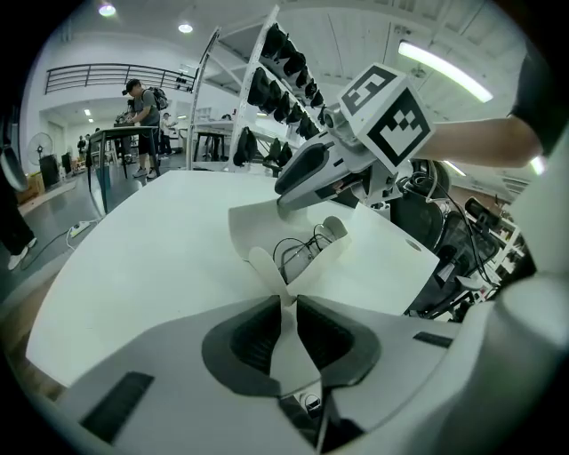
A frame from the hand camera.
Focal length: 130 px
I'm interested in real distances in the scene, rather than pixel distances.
### How far does the spot at (394, 267) sit from the spot at (331, 293)? Roughly is fine.
About 16 cm

### Please tell me the depth of the spot at (164, 223) as seen from the camera. Roughly is fine.
About 16 cm

### How far does the camera sit from the spot at (379, 259)? Roughly is fine.
About 22 cm

### What's the depth of the spot at (203, 282) in this frame? Roughly is fine.
About 11 cm

### Say the depth of the spot at (394, 267). Roughly is fine.
About 21 cm

### What's the distance from my viewpoint to the spot at (190, 236)? Roughly is fine.
About 16 cm

### how far away is the spot at (331, 293) from the camera in this shot
Roughly is fine.
About 14 cm

### Estimate depth: the spot at (239, 179). Roughly is fine.
About 44 cm

